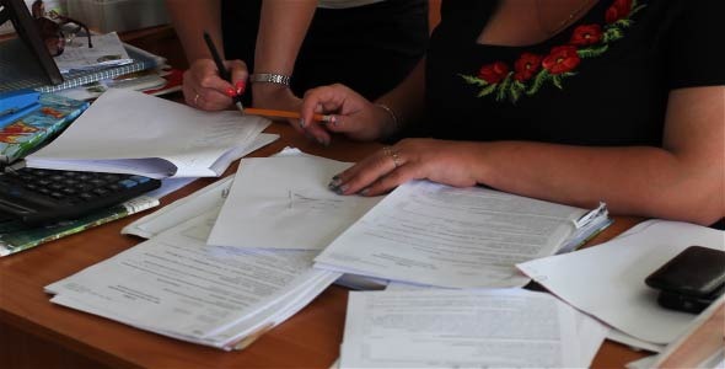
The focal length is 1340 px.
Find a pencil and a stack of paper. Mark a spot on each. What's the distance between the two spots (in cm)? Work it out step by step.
Pencil: pixel (286, 115), depth ~ 164.2 cm
Stack of paper: pixel (455, 238), depth ~ 133.9 cm
Difference across the image ~ 23.2 cm
Depth difference = 164.2 - 133.9 = 30.3 cm
Straight-line distance = sqrt(difference across the image**2 + depth difference**2) = sqrt(23.2**2 + 30.3**2) = 38.2 cm
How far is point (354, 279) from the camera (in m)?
1.288
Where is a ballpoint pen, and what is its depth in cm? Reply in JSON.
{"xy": [223, 69], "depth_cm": 175.4}
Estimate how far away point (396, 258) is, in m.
1.299
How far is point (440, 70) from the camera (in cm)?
165.3
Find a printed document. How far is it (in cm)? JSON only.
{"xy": [195, 287], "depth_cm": 127.9}
